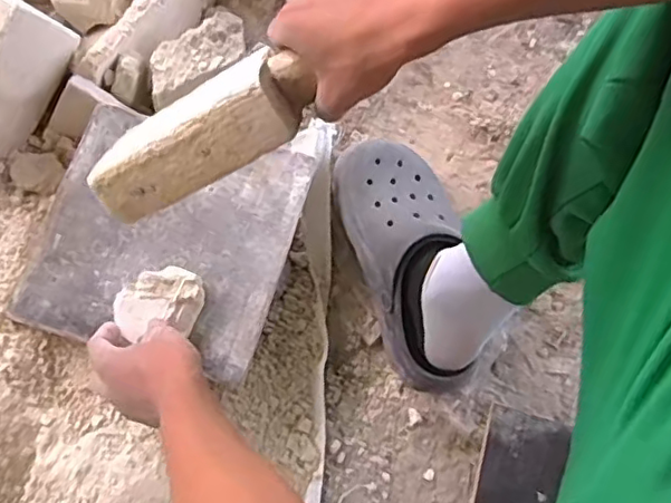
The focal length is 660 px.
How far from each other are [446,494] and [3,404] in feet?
1.414

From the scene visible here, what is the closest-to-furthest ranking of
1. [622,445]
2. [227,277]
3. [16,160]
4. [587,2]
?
1. [587,2]
2. [622,445]
3. [227,277]
4. [16,160]

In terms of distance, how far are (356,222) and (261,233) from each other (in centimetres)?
9.7

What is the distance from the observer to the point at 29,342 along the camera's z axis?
2.070 ft

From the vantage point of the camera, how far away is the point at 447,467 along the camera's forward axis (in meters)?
0.675

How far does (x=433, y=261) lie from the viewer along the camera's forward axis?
624 mm

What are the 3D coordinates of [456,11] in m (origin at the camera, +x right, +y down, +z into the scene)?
(0.064, -0.128, 0.353)

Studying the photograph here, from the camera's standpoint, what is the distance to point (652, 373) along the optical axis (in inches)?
15.42

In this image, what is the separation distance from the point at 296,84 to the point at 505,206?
194 mm

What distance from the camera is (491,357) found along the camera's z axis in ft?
2.327

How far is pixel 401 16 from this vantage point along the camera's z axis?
366 millimetres

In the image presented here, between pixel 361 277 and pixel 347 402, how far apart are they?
0.431 feet

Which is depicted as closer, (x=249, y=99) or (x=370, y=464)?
(x=249, y=99)

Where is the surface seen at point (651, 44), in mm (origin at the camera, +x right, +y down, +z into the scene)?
(177, -117, 377)

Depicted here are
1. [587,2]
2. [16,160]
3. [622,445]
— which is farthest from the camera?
[16,160]

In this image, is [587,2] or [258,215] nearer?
[587,2]

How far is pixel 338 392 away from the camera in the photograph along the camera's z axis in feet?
2.274

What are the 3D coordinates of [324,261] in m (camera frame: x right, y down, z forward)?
(-0.013, 0.011, 0.724)

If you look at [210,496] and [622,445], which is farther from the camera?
[622,445]

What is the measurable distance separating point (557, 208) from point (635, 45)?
136 millimetres

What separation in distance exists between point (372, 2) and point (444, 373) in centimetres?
37.5

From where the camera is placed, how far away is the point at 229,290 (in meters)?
0.645

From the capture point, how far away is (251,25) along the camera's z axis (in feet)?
2.794
